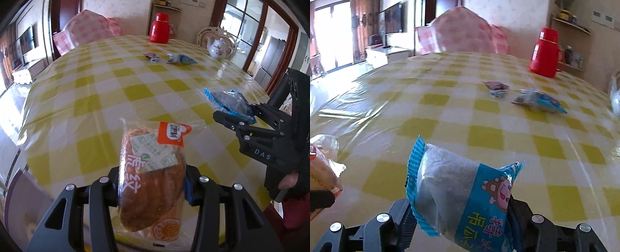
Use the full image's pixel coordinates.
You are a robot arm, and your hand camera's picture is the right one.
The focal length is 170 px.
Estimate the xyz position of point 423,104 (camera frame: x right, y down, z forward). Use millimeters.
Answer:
(-86, -46, 343)

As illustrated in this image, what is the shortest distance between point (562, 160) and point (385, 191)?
261 mm

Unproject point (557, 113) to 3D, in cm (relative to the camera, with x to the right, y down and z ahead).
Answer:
(23.1, -3.6, 37.6)

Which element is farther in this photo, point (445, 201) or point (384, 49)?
point (384, 49)

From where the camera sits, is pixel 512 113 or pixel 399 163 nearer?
pixel 399 163

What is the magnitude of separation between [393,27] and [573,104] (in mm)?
4019

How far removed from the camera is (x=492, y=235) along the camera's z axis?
0.230 ft

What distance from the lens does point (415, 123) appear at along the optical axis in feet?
0.934

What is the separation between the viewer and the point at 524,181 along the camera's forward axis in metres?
0.198

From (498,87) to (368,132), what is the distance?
32.0 cm

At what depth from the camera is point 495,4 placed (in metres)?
1.285

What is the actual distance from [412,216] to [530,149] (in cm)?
21.8

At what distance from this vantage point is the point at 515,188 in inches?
7.40

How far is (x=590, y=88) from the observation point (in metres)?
0.721

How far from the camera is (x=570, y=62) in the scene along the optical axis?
1157 mm

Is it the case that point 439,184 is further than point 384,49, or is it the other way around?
point 384,49

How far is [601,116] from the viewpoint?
1.392 ft
